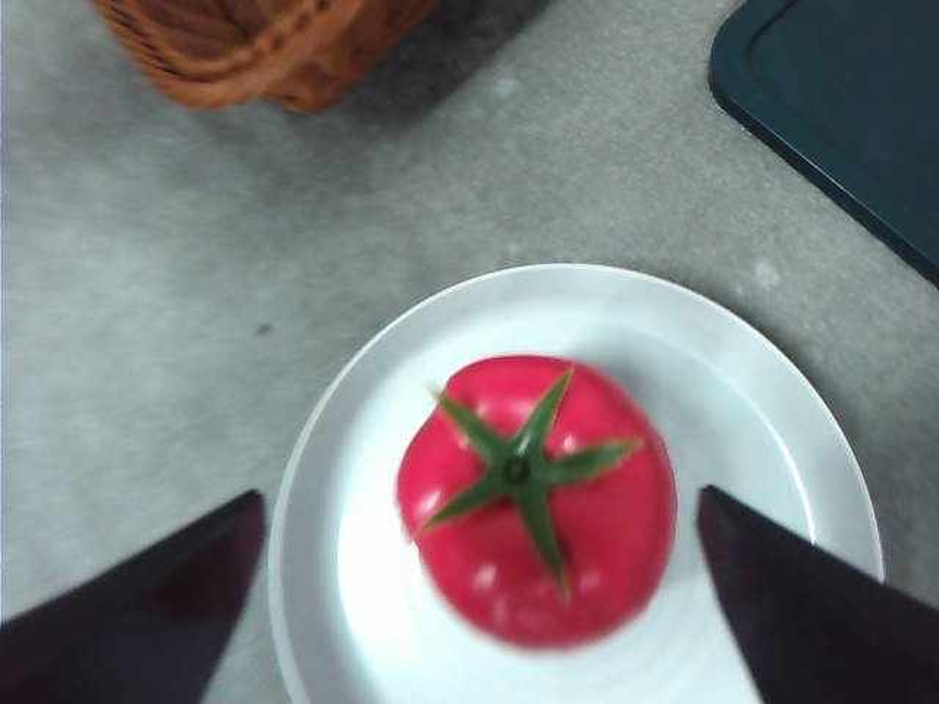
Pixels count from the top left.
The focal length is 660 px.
In the photo, does the tomato located at (536, 497) appear to the left of the hand? Return a boolean. -> false
How far must you still advance to be level with the tomato located at (536, 497)? -> about 0.030m
